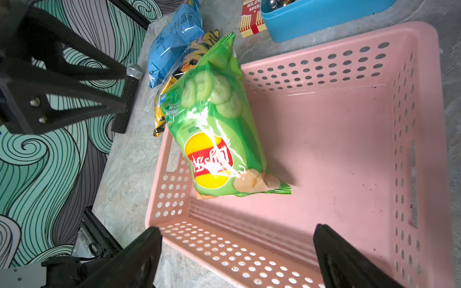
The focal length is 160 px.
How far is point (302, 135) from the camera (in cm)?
24.0
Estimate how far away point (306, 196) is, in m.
0.224
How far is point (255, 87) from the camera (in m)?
0.265
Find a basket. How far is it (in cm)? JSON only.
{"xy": [346, 100], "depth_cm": 21.8}
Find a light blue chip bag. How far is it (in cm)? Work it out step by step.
Location: (183, 30)
Endpoints: (148, 70), (199, 12)
Span in the image = √((199 - 148)² + (70 - 12)²) = 77 px
Actual span ≈ 18.7 cm
Depth = focal length × actual span / span in the image = 160 × 18.7 / 77 = 38.9 cm
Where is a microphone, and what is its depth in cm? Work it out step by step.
Location: (133, 68)
Endpoints: (118, 133), (136, 64)
Span in the image = √((136 - 118)² + (133 - 64)²) = 71 px
Actual span ≈ 22.8 cm
Depth = focal length × actual span / span in the image = 160 × 22.8 / 71 = 51.4 cm
